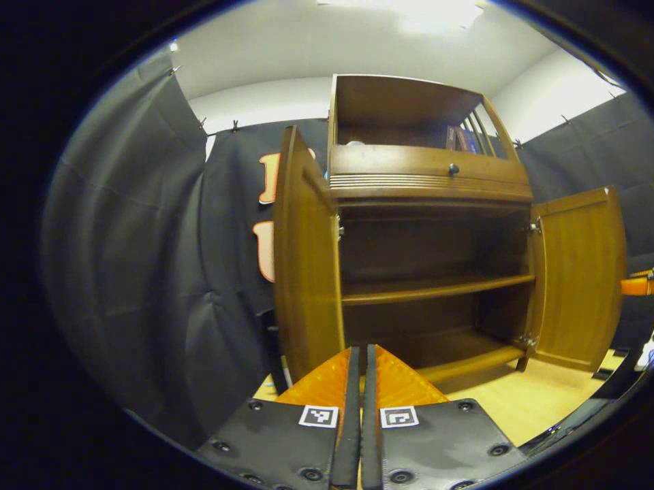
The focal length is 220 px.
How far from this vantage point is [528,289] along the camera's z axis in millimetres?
407

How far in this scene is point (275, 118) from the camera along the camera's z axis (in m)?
1.105

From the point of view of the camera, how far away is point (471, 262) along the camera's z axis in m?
0.724

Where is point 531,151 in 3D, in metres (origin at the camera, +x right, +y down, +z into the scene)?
(1.316, -0.745, 0.829)

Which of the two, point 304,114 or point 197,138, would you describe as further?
point 304,114

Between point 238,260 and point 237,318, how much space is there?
0.306 m

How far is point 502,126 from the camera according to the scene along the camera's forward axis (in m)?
0.437

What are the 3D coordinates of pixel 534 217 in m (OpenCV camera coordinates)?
(0.542, -0.089, 0.378)

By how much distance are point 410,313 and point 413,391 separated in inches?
30.09

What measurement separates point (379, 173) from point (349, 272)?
0.459m

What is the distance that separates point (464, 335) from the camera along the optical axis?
64.4 cm

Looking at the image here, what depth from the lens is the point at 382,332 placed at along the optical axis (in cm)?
75.6

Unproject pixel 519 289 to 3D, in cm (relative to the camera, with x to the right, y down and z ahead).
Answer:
(56.8, 15.5, 45.1)

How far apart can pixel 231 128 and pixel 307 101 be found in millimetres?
517

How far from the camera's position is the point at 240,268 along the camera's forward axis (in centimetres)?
97.3

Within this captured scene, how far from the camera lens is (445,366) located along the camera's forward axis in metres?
0.467

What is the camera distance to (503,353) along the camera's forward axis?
41.9 cm

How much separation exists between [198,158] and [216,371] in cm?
114.0

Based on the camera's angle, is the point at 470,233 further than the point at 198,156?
No

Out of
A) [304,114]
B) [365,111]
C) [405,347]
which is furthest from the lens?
[304,114]

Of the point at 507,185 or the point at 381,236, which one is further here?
the point at 381,236

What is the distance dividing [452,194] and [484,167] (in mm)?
157

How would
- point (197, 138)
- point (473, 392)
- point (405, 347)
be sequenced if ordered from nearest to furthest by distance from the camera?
point (473, 392) < point (405, 347) < point (197, 138)
